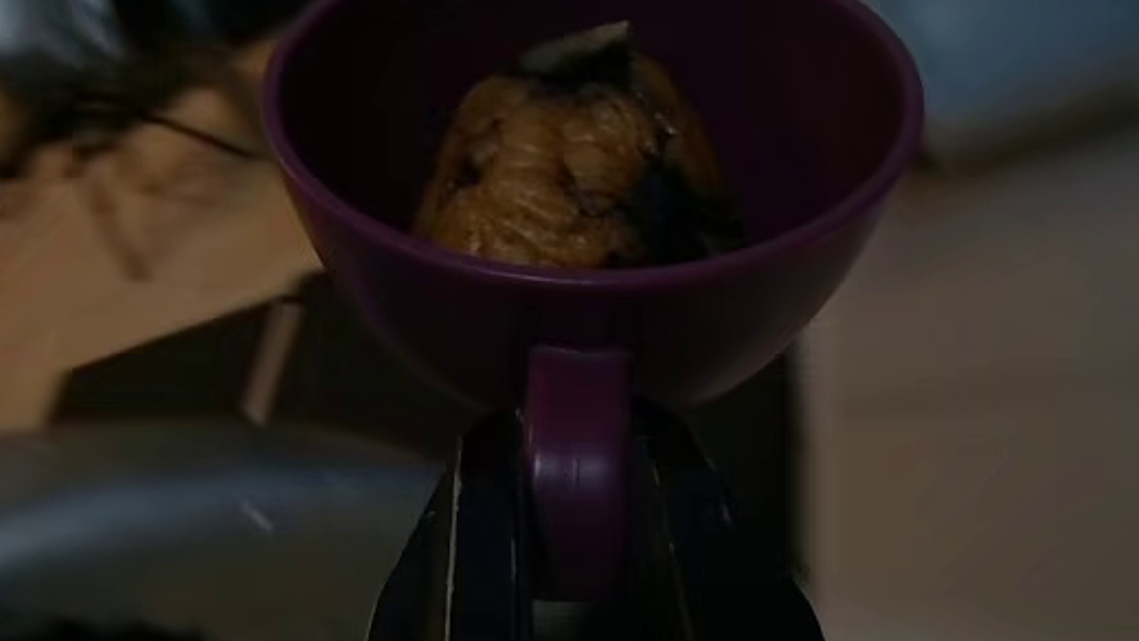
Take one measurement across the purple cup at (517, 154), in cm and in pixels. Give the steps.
Real size ≈ 8.5 cm
Endpoints: (316, 2), (777, 350)
Apparent size = sqrt((777 - 316)^2 + (350 - 2)^2) = 578 px
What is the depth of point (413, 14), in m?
0.148
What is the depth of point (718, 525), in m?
0.078
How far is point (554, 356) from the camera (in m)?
0.095
